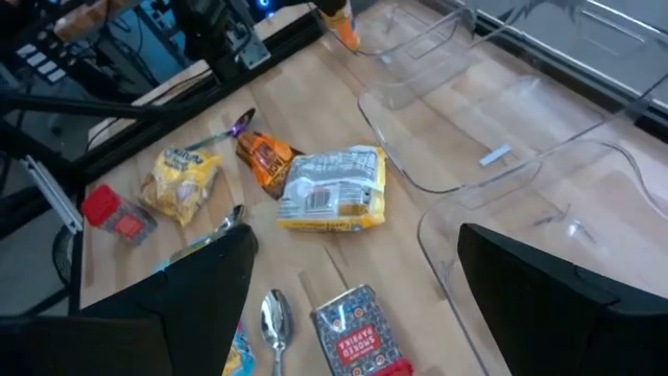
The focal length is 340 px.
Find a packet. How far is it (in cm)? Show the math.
Location: (332, 200)
Endpoints: (285, 188), (383, 188)
Span in pixels = 383 - 285 = 98 px
Actual span ≈ 12.2 cm
Depth = focal length * actual span / span in pixels = 340 * 12.2 / 98 = 42.3 cm
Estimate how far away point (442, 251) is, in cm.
36.2
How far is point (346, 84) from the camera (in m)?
0.56
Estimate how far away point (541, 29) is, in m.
0.46
